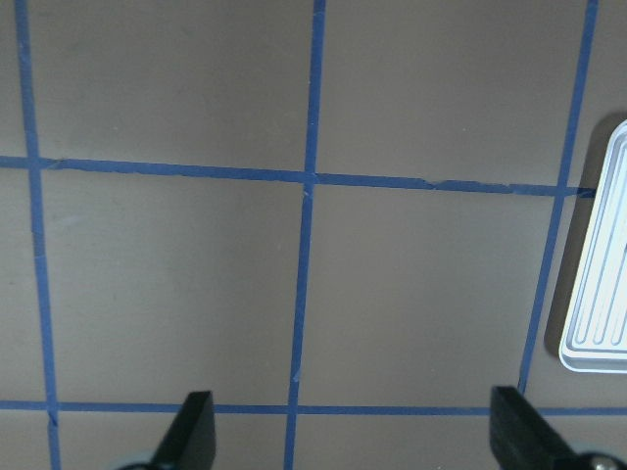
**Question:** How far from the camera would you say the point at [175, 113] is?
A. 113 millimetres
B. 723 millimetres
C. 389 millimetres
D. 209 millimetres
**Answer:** C.

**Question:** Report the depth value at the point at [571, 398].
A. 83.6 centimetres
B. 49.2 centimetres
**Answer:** B.

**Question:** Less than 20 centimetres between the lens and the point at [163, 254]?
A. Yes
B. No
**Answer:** B.

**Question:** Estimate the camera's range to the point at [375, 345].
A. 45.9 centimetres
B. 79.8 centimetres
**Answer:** A.

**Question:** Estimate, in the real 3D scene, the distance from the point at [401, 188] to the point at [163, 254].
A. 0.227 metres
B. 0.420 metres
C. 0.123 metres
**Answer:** A.

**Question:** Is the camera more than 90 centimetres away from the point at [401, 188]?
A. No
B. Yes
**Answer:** A.

